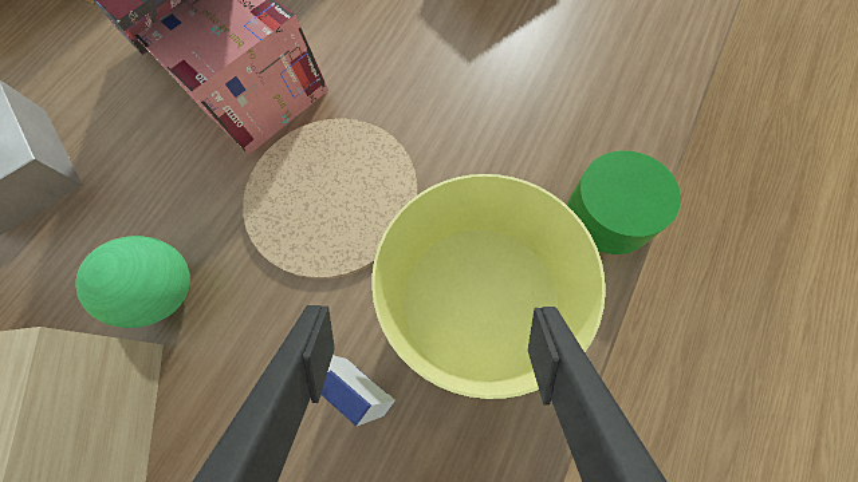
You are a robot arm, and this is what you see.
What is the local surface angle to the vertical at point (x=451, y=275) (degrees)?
90
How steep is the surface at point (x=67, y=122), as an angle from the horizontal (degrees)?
0
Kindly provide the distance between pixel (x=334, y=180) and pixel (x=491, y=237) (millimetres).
91
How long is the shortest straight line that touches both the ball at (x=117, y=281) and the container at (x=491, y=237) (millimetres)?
98
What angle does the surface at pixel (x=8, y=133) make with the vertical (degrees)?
90
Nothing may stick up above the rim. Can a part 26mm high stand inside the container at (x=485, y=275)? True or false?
True
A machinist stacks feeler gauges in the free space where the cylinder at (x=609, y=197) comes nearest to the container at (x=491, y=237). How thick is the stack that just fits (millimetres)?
19
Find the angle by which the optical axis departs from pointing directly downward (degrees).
21
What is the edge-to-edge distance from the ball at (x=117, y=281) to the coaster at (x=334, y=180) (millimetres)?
31
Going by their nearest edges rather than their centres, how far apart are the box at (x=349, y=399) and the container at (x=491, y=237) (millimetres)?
17
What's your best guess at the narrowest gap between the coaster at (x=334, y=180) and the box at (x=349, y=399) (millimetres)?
41
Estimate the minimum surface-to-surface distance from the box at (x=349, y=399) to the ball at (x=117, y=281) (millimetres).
79
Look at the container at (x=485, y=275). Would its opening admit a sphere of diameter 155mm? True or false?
False
